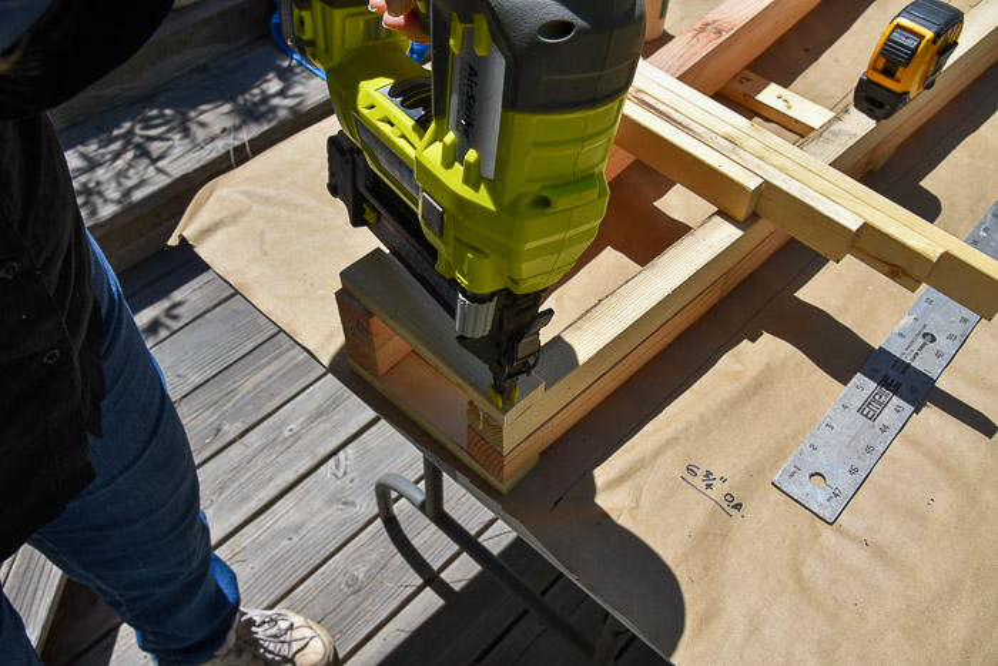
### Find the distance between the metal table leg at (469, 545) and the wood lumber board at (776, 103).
About 20.4 in

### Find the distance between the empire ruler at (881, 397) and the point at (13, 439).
About 25.8 in

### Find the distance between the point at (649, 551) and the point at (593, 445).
About 3.9 in

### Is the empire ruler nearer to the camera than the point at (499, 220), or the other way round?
The point at (499, 220)

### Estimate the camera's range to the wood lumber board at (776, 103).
About 43.6 in

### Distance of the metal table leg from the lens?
About 43.7 in

